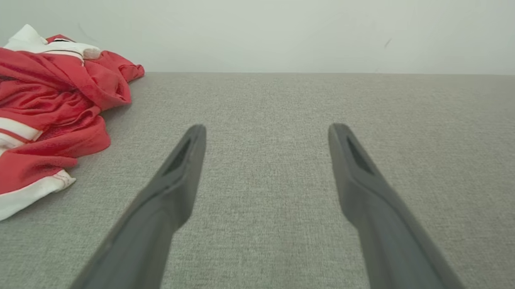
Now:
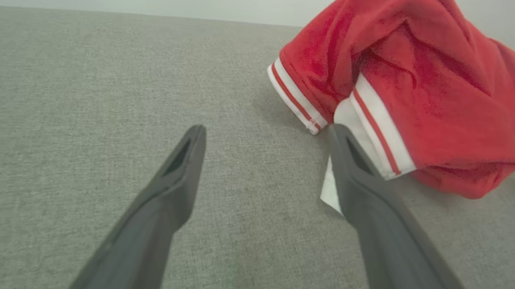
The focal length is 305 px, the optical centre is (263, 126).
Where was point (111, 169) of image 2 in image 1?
[308, 234]
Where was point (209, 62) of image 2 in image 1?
[372, 123]
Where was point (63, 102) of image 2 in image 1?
[257, 165]
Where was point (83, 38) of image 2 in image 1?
[258, 102]
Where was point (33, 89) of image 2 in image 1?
[232, 152]
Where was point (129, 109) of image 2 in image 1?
[312, 173]
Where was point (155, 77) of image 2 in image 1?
[326, 141]
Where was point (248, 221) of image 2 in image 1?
out of view
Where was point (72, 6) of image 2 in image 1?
[230, 65]
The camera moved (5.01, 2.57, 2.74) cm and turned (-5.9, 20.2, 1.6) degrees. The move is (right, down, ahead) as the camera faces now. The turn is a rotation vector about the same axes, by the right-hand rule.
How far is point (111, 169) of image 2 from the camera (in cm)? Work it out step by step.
Same point in image 1: (308, 234)
Lens distortion: small
With the camera's turn undone = (308, 234) rotated by (5.9, -20.2, -1.6) degrees = (202, 201)
Parallax in x = 202 - 111 = 91 px
Pixels from centre = 202 - 263 = -61 px
Depth = (focal length * move right - pixels from centre * move ahead) / parallax = (305 * 5.01 - (-61) * 2.74) / 91 = (1528.05 - (-167.14)) / 91 = 1695.19 / 91 = 18.6 cm
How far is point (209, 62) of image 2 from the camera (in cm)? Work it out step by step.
Same point in image 1: (372, 123)
Lens distortion: small
With the camera's turn undone = (372, 123) rotated by (5.9, -20.2, -1.6) degrees = (260, 91)
Parallax in x = 260 - 209 = 51 px
Pixels from centre = 260 - 263 = -3 px
Depth = (focal length * move right - pixels from centre * move ahead) / parallax = (305 * 5.01 - (-3) * 2.74) / 51 = (1528.05 - (-8.22)) / 51 = 1536.27 / 51 = 30.1 cm
